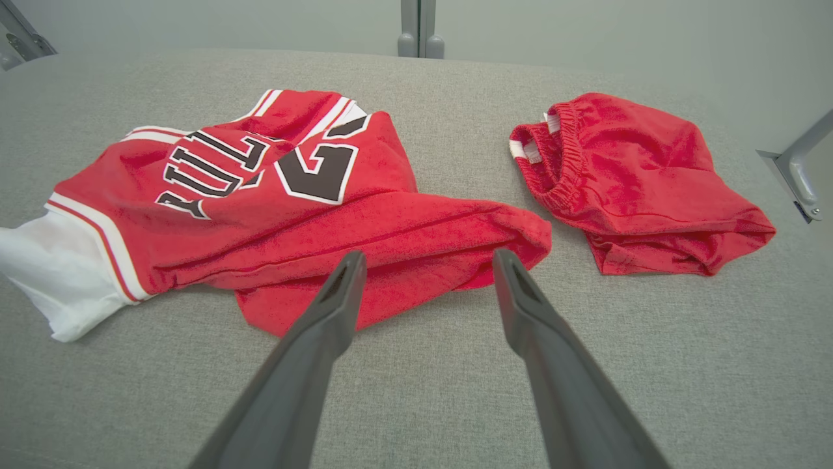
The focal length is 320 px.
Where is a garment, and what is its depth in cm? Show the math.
Position in the image: (614, 158)
Endpoints: (569, 102), (703, 275)
Size in the image = √((703 - 569)² + (275 - 102)²) = 219 px
True size ≈ 18.2 cm
Depth = focal length × true size / size in the image = 320 × 18.2 / 219 = 26.6 cm
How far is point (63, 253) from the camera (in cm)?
22.3
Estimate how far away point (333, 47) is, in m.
0.771
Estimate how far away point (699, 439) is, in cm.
20.0
